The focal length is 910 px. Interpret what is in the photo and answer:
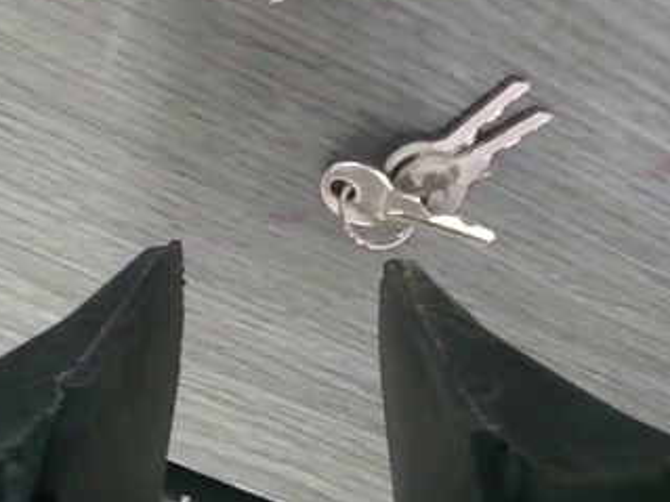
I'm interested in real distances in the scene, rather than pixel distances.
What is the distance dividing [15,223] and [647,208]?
0.400ft

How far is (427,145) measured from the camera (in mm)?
167

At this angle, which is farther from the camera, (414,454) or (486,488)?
(414,454)

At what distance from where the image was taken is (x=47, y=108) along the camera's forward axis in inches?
6.41

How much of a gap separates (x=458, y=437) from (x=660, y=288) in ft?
0.382

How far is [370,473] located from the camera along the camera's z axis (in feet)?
0.690

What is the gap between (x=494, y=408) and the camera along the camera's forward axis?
0.280 ft

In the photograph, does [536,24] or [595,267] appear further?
[595,267]

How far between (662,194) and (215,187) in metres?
0.084

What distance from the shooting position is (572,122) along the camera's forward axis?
16.5cm

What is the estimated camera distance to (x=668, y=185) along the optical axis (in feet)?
0.565

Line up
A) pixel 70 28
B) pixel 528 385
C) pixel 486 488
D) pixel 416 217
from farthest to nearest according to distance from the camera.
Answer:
pixel 416 217
pixel 70 28
pixel 528 385
pixel 486 488

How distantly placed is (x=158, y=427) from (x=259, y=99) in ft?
0.206

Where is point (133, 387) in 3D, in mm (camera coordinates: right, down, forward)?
(-24, 16, 110)

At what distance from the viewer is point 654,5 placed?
154 millimetres

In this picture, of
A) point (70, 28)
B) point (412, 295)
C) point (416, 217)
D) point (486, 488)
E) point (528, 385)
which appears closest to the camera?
point (486, 488)

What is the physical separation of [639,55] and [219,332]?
9.8cm

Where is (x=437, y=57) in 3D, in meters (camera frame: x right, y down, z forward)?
(0.018, -0.034, 0.159)

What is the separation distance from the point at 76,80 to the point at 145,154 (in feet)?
0.061

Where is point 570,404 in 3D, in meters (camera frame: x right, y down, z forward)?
(0.022, 0.014, 0.089)

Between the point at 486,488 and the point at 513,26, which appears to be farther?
the point at 513,26

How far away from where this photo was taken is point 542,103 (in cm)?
16.3

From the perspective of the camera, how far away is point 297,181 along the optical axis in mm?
171
